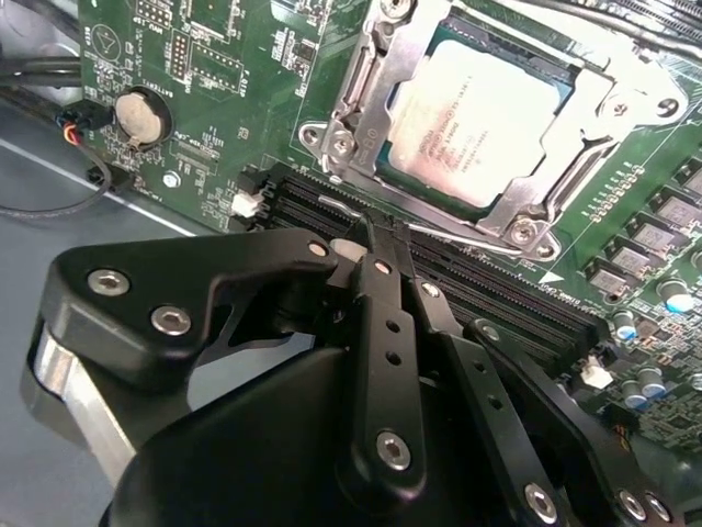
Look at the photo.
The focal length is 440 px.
Depth estimate for the cpu cover at pixel (368, 104), please. Use millimetres.

139

Is the thin metal lever at pixel (471, 239) nearer to the point the photo was taken from than the point at (524, 417)? True or false?

false

How far does the point at (419, 313) sit from the thin metal lever at pixel (471, 239)? Use millimetres.

60

the depth at the point at (307, 253)? Use millimetres.

107

How far into the scene is the point at (419, 313), counting from the camera? Use millimetres.

113

How far is the cpu cover at pixel (368, 104) from the point at (441, 460)? Use millimetres.

106

camera to the point at (441, 460) distance pls
Use millimetres.

73

What's the z-distance of the point at (262, 116) from the camera? Use millimetres.

159

